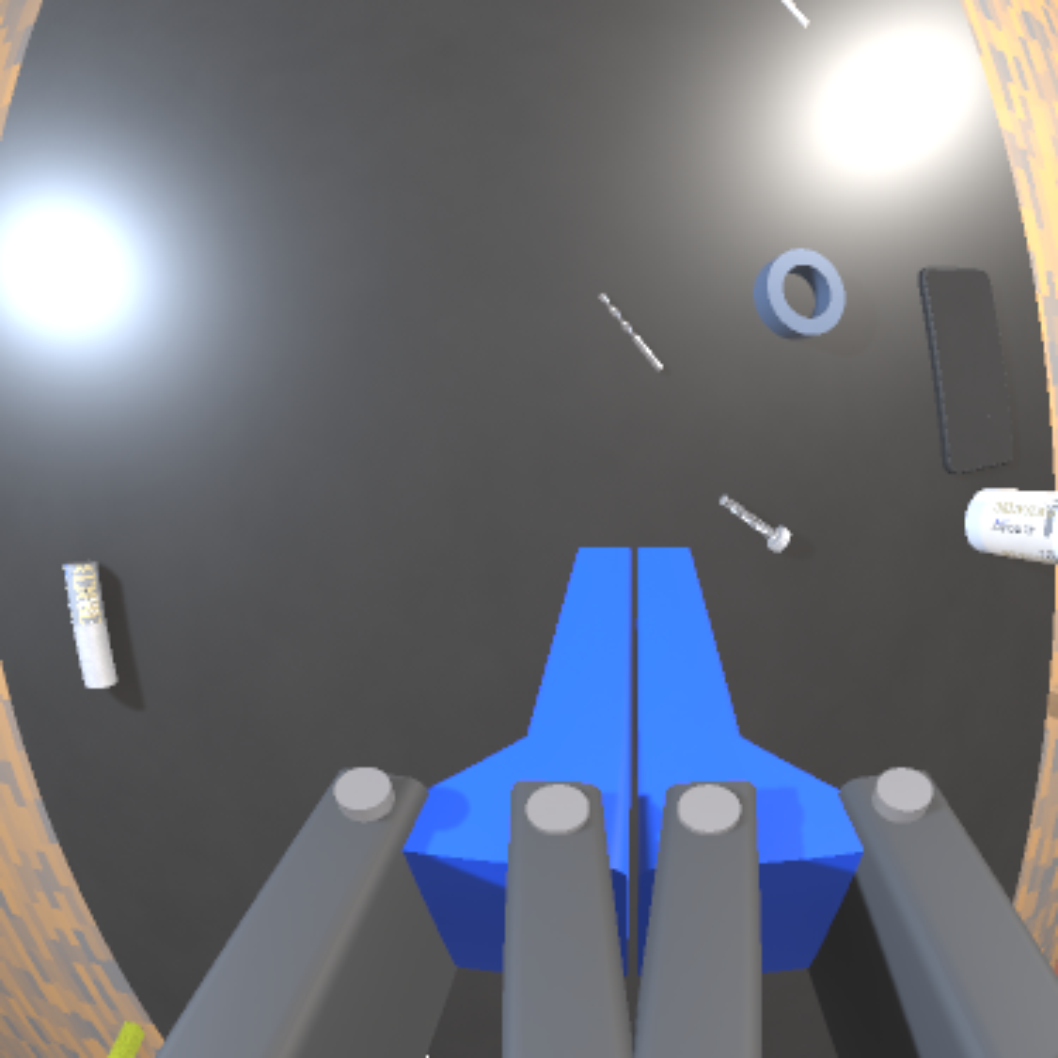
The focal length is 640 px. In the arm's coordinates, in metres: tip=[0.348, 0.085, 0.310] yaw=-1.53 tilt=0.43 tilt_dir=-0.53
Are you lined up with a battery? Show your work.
Battery: pixel (88, 624)
Spot straight below the gripper: (518, 498)
Gap right in the picture ≈ -0.247 m
Gap up in the picture ≈ -0.072 m
Picture right, in the arm's axes = (cos(yaw), sin(yaw)) = (cos(-1.53), sin(-1.53)) = (0.041, -0.999)
Picture up, in the arm's axes = (-sin(yaw), cos(yaw)) = (0.999, 0.041)
Move = gap right * picture right + gap up * picture up = -0.247 * (0.041, -0.999) + (-0.072) * (0.999, 0.041) = (-0.082, 0.244) m
Target = tip + move = (0.348, 0.085) + (-0.082, 0.244) = (0.266, 0.329) m
Distance to move = sqrt((-0.082)^2 + 0.244^2) = 0.257 m
Lined up (within 0.02 m)? 0.257 >= 0.02, so no
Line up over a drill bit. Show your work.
Drill bit: pixel (633, 334)
Spot straight below the gripper: (518, 498)
Gap right in the picture ≈ 0.061 m
Gap up in the picture ≈ 0.088 m
Picture right, in the arm's axes = (cos(yaw), sin(yaw)) = (cos(-1.53), sin(-1.53)) = (0.041, -0.999)
Picture up, in the arm's axes = (-sin(yaw), cos(yaw)) = (0.999, 0.041)
Move = gap right * picture right + gap up * picture up = 0.061 * (0.041, -0.999) + 0.088 * (0.999, 0.041) = (0.090, -0.057) m
Target = tip + move = (0.348, 0.085) + (0.090, -0.057) = (0.438, 0.028) m
Distance to move = sqrt(0.090^2 + (-0.057)^2) = 0.107 m
Lined up to begin with (within 0.02 m)? 0.107 >= 0.02, so no
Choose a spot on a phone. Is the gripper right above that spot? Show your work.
Phone: pixel (966, 368)
Spot straight below the gripper: (518, 498)
Gap right in the picture ≈ 0.292 m
Gap up in the picture ≈ 0.079 m
Picture right, in the arm's axes = (cos(yaw), sin(yaw)) = (cos(-1.53), sin(-1.53)) = (0.041, -0.999)
Picture up, in the arm's axes = (-sin(yaw), cos(yaw)) = (0.999, 0.041)
Move = gap right * picture right + gap up * picture up = 0.292 * (0.041, -0.999) + 0.079 * (0.999, 0.041) = (0.091, -0.288) m
Target = tip + move = (0.348, 0.085) + (0.091, -0.288) = (0.439, -0.203) m
Distance to move = sqrt(0.091^2 + (-0.288)^2) = 0.302 m
Lined up (within 0.02 m)? 0.302 >= 0.02, so no
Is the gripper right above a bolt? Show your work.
Bolt: pixel (760, 526)
Spot straight below the gripper: (518, 498)
Gap right in the picture ≈ 0.132 m
Gap up in the picture ≈ -0.017 m
Picture right, in the arm's axes = (cos(yaw), sin(yaw)) = (cos(-1.53), sin(-1.53)) = (0.041, -0.999)
Picture up, in the arm's axes = (-sin(yaw), cos(yaw)) = (0.999, 0.041)
Move = gap right * picture right + gap up * picture up = 0.132 * (0.041, -0.999) + (-0.017) * (0.999, 0.041) = (-0.012, -0.133) m
Target = tip + move = (0.348, 0.085) + (-0.012, -0.133) = (0.336, -0.048) m
Distance to move = sqrt((-0.012)^2 + (-0.133)^2) = 0.134 m
Lined up (within 0.02 m)? 0.134 >= 0.02, so no
